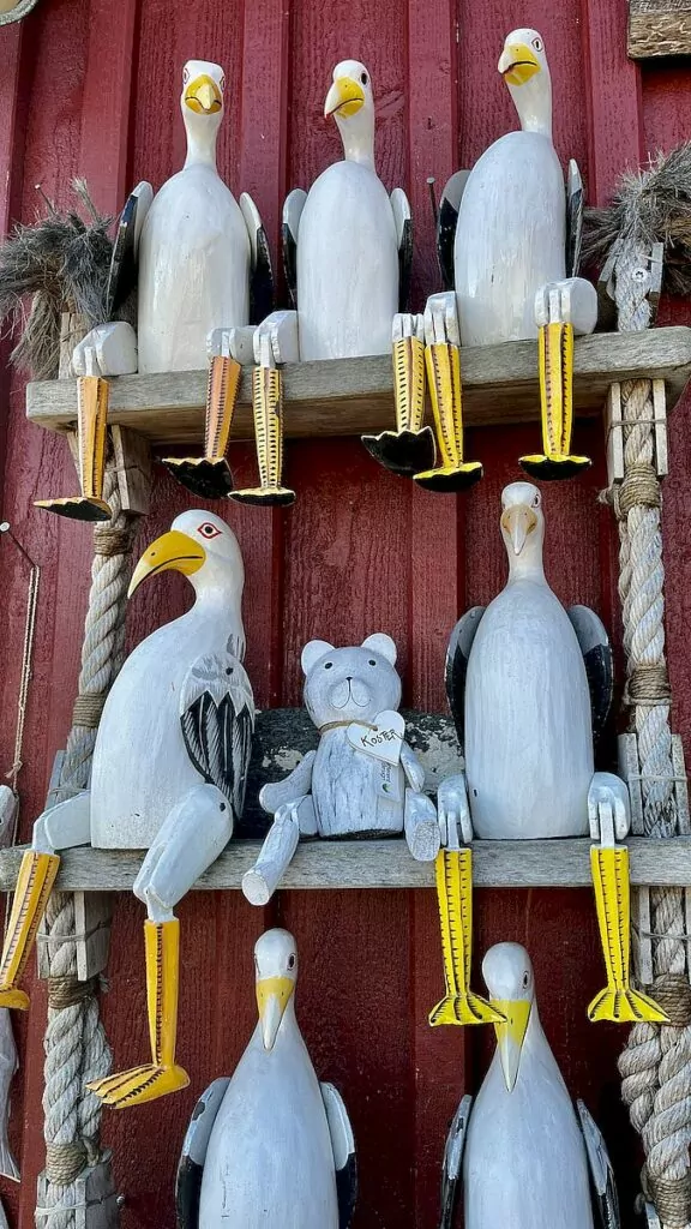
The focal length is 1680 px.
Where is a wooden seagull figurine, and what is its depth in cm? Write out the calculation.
Pixel: (541, 736)
Opposite edges: (504, 493), (600, 1017)
Size in the image = sqrt((600 - 504)^2 + (1017 - 493)^2) = 533 px
Actual size ≈ 44.0 cm
Distance = focal length * actual size / size in the image = 1680 * 44.0 / 533 = 138.7 cm
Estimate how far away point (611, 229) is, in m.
1.551
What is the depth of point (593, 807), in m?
1.339
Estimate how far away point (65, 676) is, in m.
1.638
